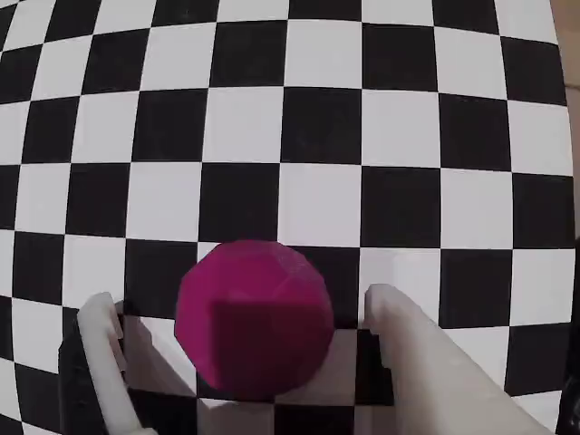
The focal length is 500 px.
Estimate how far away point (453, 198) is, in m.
0.125
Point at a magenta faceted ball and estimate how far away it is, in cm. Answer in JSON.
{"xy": [255, 326], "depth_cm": 9.7}
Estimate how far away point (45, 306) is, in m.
0.118
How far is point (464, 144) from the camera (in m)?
0.126
